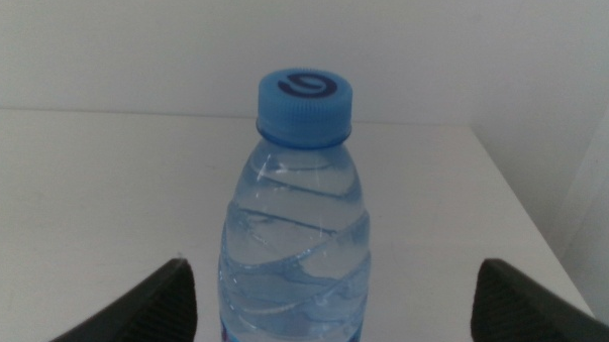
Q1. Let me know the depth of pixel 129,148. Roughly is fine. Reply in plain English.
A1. 43 centimetres, roughly.

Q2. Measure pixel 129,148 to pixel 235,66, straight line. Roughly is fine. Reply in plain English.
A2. 13 centimetres

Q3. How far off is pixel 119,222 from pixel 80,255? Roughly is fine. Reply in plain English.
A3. Around 4 centimetres, point to point.

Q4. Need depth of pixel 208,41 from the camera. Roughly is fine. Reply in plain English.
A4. Roughly 45 centimetres from the viewpoint.

